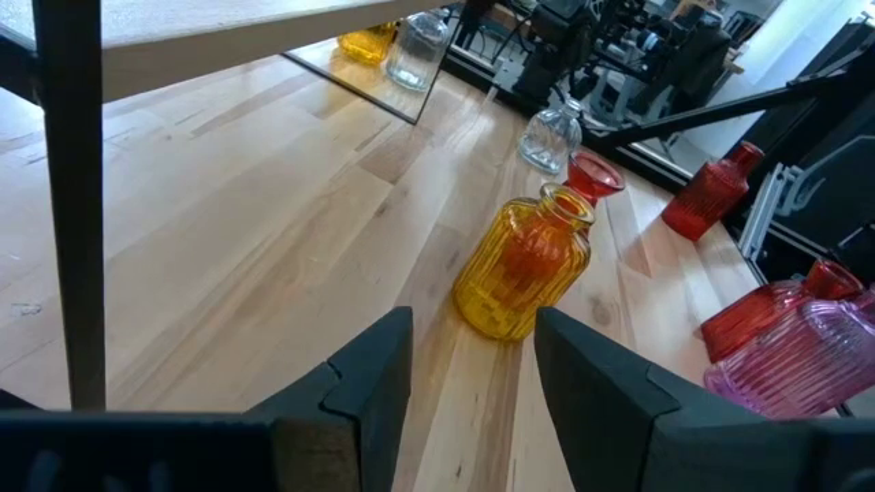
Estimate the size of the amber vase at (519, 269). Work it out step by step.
Actual size ≈ 10.1 cm
Edges: (475, 328), (576, 194)
Apparent size = √((576 - 475)² + (328 - 194)²) = 168 px
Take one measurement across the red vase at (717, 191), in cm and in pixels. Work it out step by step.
Actual size ≈ 5.7 cm
Edges: (698, 172), (732, 206)
Apparent size = √((732 - 698)² + (206 - 172)²) = 48 px
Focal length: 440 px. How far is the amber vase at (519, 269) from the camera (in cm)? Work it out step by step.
Distance from the camera = focal length · actual size / apparent size = 440 · 10.1 / 168 = 26.5 cm
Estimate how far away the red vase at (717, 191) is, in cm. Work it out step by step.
Distance from the camera = focal length · actual size / apparent size = 440 · 5.7 / 48 = 52.2 cm
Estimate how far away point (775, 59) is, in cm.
315.9
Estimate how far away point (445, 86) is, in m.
0.625
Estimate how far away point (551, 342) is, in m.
0.093
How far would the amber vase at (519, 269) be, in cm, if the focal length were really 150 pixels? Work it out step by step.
Distance from the camera = focal length · actual size / apparent size = 150 · 10.1 / 168 = 9.0 cm
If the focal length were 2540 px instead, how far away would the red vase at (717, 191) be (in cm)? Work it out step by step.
Distance from the camera = focal length · actual size / apparent size = 2540 · 5.7 / 48 = 301.6 cm
